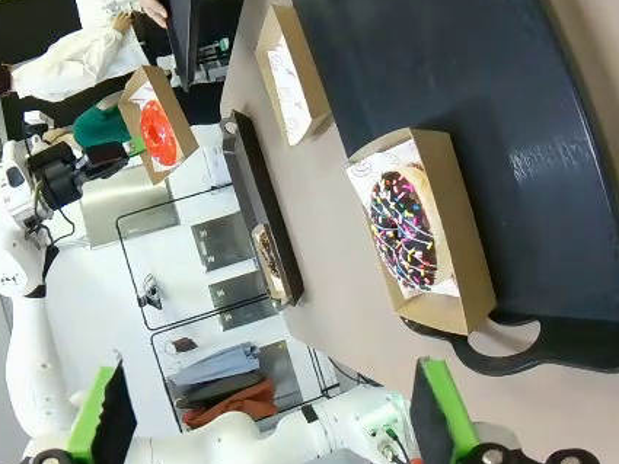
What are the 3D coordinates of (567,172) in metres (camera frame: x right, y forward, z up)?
(0.136, 0.254, 0.031)

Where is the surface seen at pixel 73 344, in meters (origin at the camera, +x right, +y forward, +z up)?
(-2.002, 4.139, -0.970)

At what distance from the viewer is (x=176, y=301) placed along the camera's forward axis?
170.03 inches

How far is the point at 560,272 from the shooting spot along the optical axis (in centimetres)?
28.0

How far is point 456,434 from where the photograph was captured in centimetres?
10.3

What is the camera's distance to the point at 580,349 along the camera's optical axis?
9.88 inches

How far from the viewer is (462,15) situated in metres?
0.292

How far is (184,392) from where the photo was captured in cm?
405.8

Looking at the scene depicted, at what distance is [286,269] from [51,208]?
417 millimetres

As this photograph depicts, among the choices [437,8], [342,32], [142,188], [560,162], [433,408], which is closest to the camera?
[433,408]

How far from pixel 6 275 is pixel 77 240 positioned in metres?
3.940

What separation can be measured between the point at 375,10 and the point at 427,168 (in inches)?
5.63

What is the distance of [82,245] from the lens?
4.297 m

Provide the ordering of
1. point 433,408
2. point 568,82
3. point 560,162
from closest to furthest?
point 433,408 < point 568,82 < point 560,162

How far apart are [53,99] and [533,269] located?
2.618 m

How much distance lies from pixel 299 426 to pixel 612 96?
3.162 feet

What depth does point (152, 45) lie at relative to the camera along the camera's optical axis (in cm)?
240.9

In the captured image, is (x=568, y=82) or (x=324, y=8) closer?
(x=568, y=82)

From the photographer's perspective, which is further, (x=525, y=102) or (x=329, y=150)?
(x=329, y=150)

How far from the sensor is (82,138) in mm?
2804

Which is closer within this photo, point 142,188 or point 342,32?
point 342,32

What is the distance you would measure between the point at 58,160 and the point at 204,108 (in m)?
2.419

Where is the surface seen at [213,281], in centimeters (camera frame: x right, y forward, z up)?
(-80.6, 439.0, -41.9)
